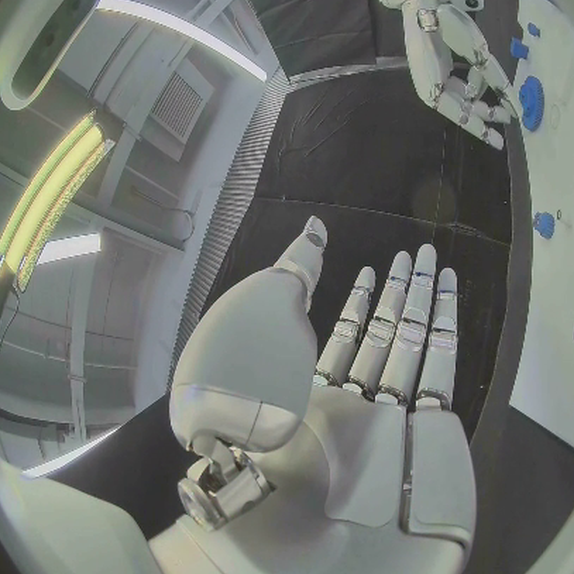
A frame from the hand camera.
The spot at column 140, row 184 is farther from the camera than the spot at column 378, row 89 by 0.8 m.
From the lens, the spot at column 157, row 179 is about 1.6 m away.
When the spot at column 154, row 185 and the spot at column 463, row 165 are compared by camera distance, the farther is the spot at column 154, row 185.
The estimated depth of the spot at column 444, row 184 from the camera is 0.5 m.
The estimated distance from the spot at column 140, row 184 to the spot at column 157, row 179 is 0.2 m.
The spot at column 160, row 165 lies at roughly 1.6 m from the camera.
